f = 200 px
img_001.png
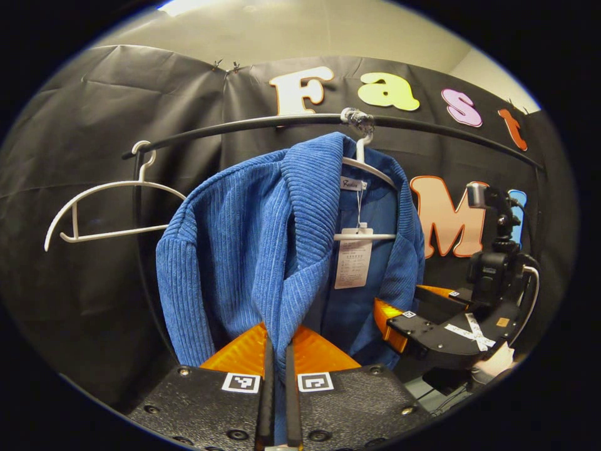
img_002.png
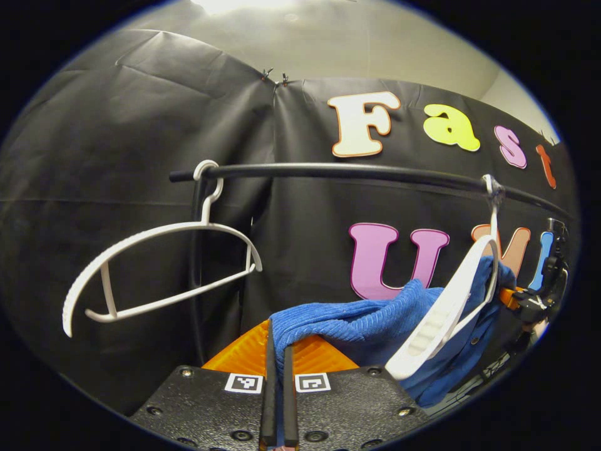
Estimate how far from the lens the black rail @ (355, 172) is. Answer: About 18.6 cm
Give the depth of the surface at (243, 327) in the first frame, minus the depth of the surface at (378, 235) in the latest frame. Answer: -43.7 cm
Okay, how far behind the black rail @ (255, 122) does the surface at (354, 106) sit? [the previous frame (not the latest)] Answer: About 33.0 cm
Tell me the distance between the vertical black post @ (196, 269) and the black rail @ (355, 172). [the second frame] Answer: About 21.9 cm
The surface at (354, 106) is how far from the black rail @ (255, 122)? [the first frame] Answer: About 51.6 cm
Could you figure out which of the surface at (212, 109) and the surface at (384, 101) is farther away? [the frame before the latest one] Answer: The surface at (212, 109)
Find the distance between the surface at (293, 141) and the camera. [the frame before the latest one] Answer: About 63.3 cm
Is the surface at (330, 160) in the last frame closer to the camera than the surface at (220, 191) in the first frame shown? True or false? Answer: False
